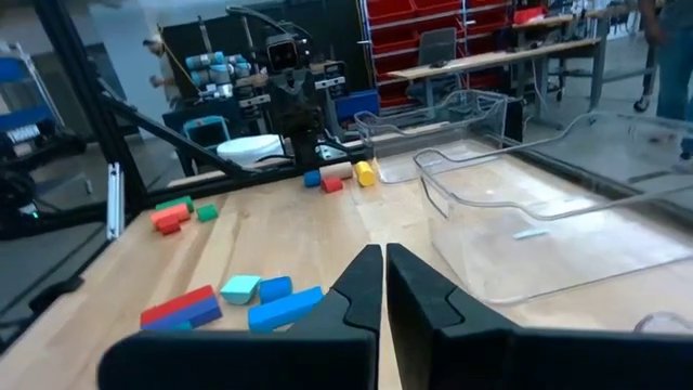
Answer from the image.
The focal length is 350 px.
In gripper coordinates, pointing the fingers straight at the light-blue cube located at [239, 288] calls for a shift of 13.0 cm to the left and 16.9 cm down.
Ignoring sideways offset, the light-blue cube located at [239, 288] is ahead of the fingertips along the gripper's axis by 22.3 cm.
